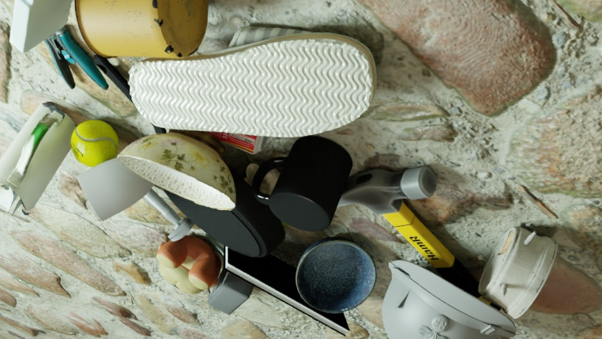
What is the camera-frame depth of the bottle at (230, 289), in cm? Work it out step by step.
Opposite edges: (239, 276), (220, 311)
True size parallel to the image plane ≈ 6.7 cm
Size in pixels = √((239 − 220)² + (311 − 276)²) = 40 px
Focal length ≈ 720 px
Depth = focal length × true size ÷ size in pixels = 720 × 6.7 ÷ 40 = 120.6 cm
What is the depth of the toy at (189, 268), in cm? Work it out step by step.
Opposite edges: (157, 263), (222, 264)
True size parallel to the image plane ≈ 10.5 cm
Size in pixels = √((222 − 157)² + (264 − 263)²) = 65 px
Depth = focal length × true size ÷ size in pixels = 720 × 10.5 ÷ 65 = 116.3 cm
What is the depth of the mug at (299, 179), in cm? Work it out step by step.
Opposite edges: (324, 137), (283, 222)
True size parallel to the image plane ≈ 11.5 cm
Size in pixels = √((324 − 283)² + (222 − 137)²) = 94 px
Depth = focal length × true size ÷ size in pixels = 720 × 11.5 ÷ 94 = 88.1 cm
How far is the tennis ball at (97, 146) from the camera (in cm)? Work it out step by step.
Opposite edges: (70, 143), (119, 143)
True size parallel to the image plane ≈ 6.8 cm
Size in pixels = 119 − 70 = 49 px
Depth = focal length × true size ÷ size in pixels = 720 × 6.8 ÷ 49 = 99.9 cm
